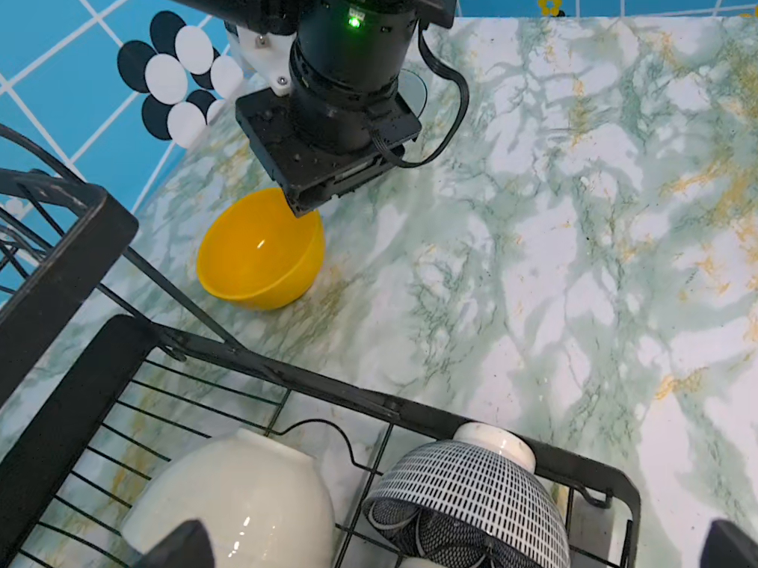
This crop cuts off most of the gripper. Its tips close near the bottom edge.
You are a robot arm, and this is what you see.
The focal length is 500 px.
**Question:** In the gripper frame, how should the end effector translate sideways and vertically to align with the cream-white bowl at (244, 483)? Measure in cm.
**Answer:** left by 10.4 centimetres; down by 12.4 centimetres

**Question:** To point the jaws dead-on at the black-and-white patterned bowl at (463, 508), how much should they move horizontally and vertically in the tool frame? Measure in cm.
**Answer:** right by 0.8 centimetres; down by 10.2 centimetres

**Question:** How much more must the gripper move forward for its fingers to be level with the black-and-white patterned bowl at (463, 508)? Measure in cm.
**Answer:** 8.9 centimetres

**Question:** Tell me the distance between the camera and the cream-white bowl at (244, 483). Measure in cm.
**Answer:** 25.9 centimetres

